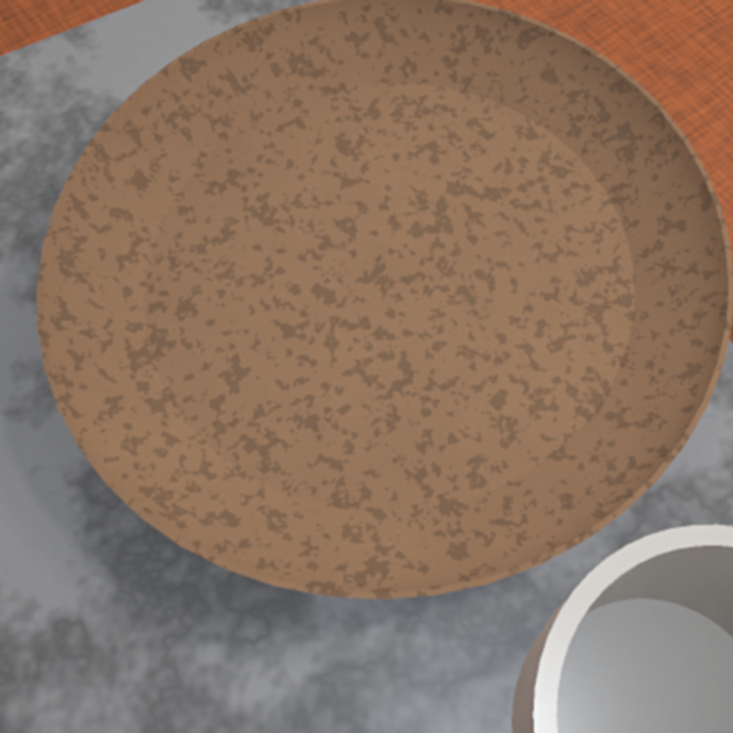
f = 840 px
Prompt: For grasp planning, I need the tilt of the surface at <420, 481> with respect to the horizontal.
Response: 0 degrees

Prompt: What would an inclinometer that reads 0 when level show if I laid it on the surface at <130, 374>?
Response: 27 degrees

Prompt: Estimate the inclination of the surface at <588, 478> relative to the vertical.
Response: 60 degrees

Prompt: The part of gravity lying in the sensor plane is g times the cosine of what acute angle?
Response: 66 degrees

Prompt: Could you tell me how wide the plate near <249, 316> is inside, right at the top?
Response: 213 mm

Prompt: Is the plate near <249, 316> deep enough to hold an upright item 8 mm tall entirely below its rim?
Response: yes

